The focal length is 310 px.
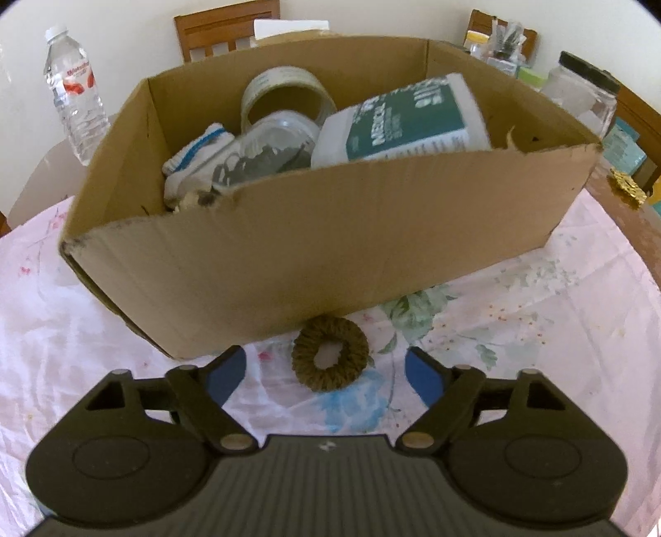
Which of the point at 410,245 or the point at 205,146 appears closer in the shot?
the point at 410,245

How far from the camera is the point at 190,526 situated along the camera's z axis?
0.108 feet

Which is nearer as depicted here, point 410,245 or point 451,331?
point 410,245

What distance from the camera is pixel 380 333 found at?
0.172m

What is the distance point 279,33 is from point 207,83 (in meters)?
0.258

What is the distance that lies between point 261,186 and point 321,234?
0.032 m

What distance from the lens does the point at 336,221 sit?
104 millimetres

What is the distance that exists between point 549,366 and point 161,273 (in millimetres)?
215

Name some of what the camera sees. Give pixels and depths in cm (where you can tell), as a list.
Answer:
- brown hair scrunchie (329, 358): 16.1 cm
- tape roll (285, 97): 23.0 cm
- clear jar (269, 151)
- pink floral cloth (537, 331): 16.7 cm
- white sock (198, 155): 21.2 cm
- cardboard box (331, 231): 10.8 cm

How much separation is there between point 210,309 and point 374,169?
0.087 m

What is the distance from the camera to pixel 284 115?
0.495ft

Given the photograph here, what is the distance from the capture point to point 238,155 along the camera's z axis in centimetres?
15.2

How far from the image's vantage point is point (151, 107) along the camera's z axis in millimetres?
204

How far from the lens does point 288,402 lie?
5.92 inches

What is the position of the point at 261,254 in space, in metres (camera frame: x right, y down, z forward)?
(-0.023, -0.009, 0.107)

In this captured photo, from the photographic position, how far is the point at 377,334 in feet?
0.564

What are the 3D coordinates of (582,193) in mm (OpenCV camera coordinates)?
(298, -99, 256)

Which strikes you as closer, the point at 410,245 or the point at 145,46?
the point at 410,245
